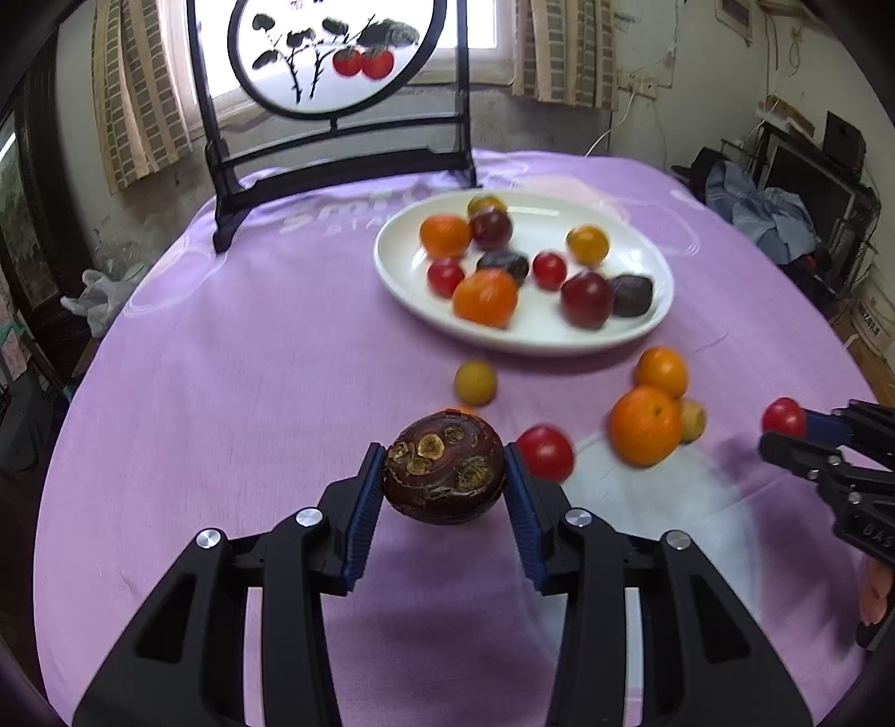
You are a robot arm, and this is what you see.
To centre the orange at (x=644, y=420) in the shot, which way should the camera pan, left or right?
right

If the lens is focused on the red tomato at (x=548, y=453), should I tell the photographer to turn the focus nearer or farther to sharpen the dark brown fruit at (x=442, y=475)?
nearer

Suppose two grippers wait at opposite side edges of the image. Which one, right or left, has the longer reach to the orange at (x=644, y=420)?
left

